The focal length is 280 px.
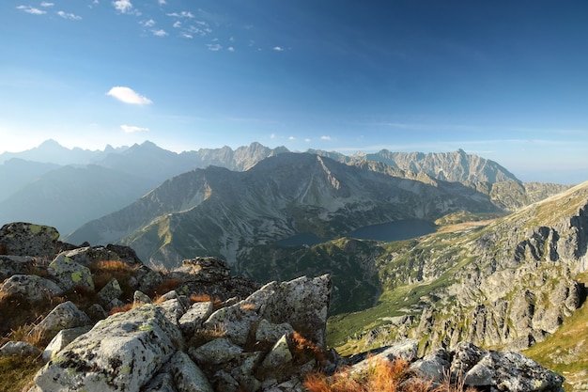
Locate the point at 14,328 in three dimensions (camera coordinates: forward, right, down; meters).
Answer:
(12.02, -11.95, 5.66)

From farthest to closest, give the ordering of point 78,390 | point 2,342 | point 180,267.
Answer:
point 180,267, point 2,342, point 78,390

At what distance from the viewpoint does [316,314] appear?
16406 mm

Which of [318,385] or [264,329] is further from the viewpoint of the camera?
[264,329]

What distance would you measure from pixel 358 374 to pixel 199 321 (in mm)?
7334

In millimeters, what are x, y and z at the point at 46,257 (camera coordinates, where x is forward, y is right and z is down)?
(21141, -18620, 4593)

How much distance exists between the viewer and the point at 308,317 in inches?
645

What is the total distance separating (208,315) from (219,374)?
146 inches

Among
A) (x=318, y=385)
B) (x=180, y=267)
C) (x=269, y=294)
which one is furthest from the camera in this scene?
(x=180, y=267)

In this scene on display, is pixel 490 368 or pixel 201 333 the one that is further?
pixel 201 333

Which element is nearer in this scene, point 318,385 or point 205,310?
point 318,385

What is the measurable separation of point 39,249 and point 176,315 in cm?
1924

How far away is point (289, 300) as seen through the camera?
55.4 feet

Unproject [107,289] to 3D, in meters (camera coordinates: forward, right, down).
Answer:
(17.92, -11.89, 5.93)

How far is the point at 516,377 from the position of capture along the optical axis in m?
9.17

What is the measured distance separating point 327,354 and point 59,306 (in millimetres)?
11747

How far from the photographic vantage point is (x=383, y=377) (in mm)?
8555

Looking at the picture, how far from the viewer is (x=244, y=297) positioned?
23984mm

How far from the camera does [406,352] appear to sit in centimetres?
1039

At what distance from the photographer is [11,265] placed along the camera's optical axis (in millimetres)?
17250

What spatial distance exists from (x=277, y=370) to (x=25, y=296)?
1309 centimetres

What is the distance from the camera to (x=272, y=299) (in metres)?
16.5

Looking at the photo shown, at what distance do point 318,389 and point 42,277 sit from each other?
654 inches
